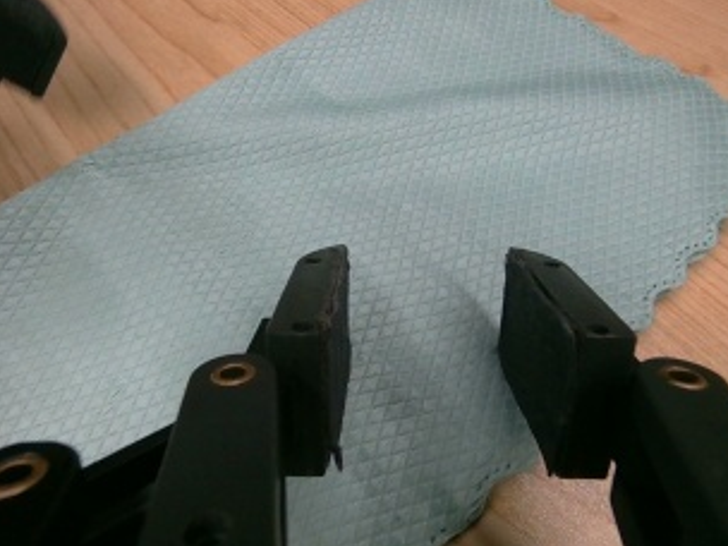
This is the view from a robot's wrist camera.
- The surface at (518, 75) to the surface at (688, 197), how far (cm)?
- 5.9 centimeters
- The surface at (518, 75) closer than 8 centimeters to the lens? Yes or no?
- no
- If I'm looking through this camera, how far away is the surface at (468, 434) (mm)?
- 100 millimeters
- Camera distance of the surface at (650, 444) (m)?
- 0.061 meters
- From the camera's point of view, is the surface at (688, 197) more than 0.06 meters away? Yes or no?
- yes
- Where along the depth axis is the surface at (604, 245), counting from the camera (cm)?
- 12.2 centimeters
